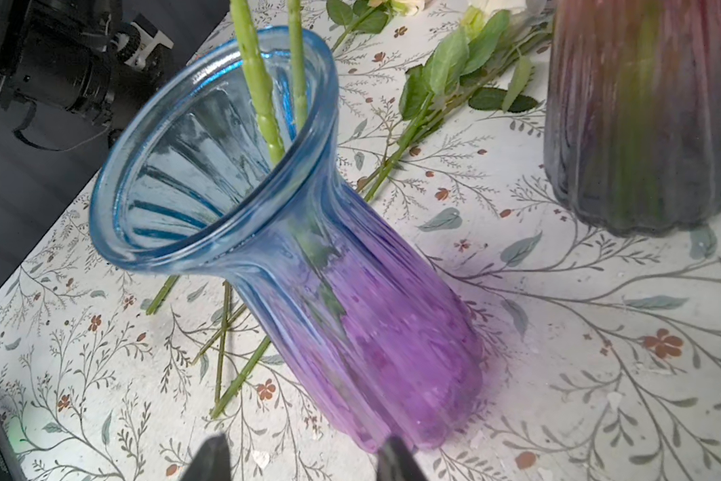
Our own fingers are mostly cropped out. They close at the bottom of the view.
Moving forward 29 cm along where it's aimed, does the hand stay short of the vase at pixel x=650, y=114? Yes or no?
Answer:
No.
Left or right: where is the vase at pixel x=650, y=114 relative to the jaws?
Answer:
Should be right.
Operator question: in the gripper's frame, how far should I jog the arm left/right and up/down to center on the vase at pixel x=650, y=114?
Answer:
It's 16.8 cm right and 2.4 cm up in the gripper's frame.
